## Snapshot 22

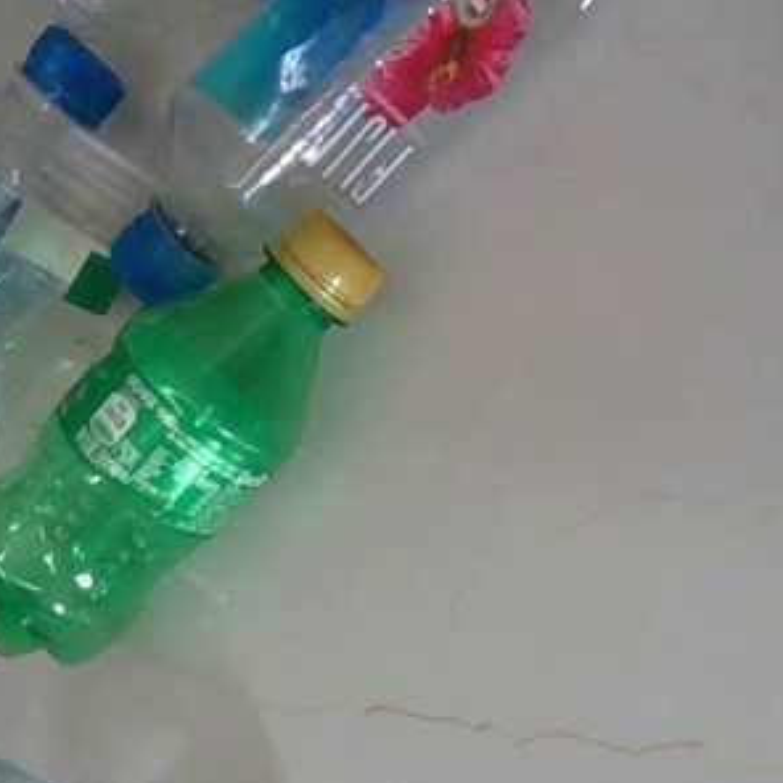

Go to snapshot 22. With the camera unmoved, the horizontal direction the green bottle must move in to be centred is right.
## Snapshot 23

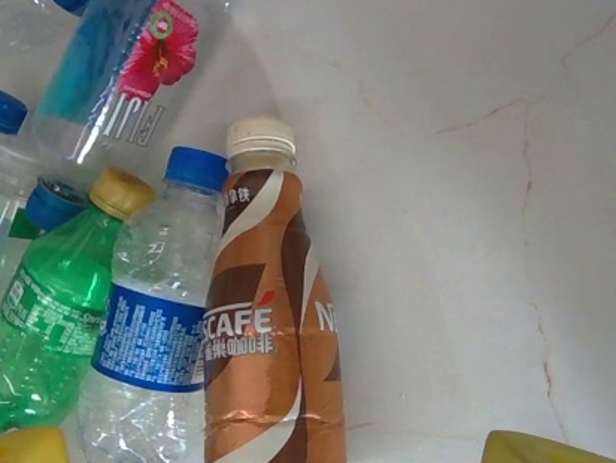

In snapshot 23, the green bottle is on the left.
